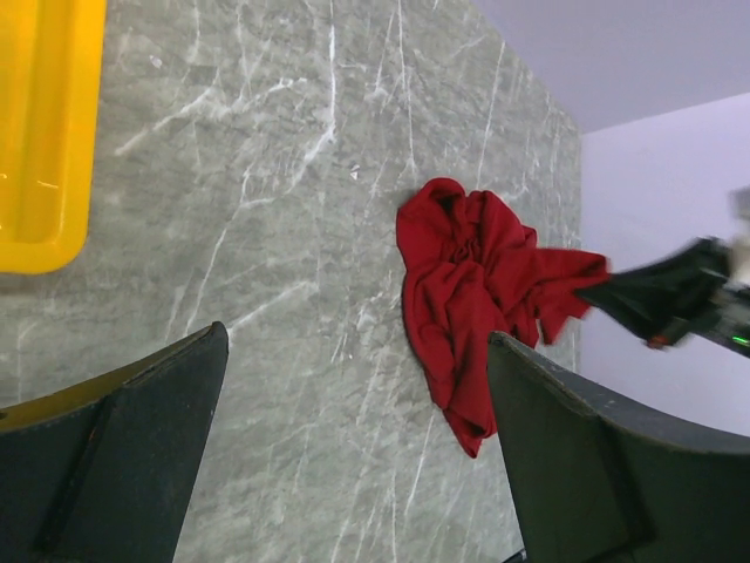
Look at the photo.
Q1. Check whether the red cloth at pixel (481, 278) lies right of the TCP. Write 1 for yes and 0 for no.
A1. 1

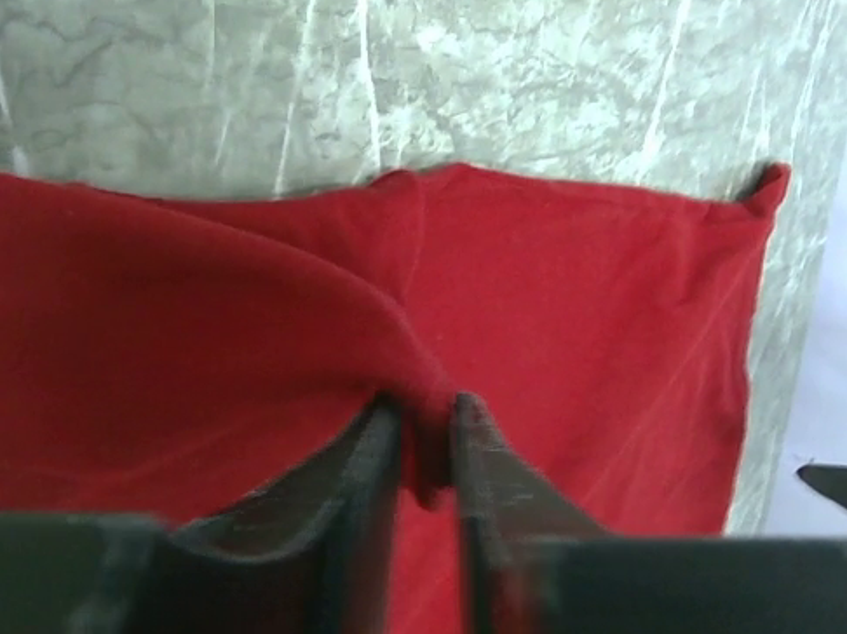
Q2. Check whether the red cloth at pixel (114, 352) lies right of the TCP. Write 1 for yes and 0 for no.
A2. 0

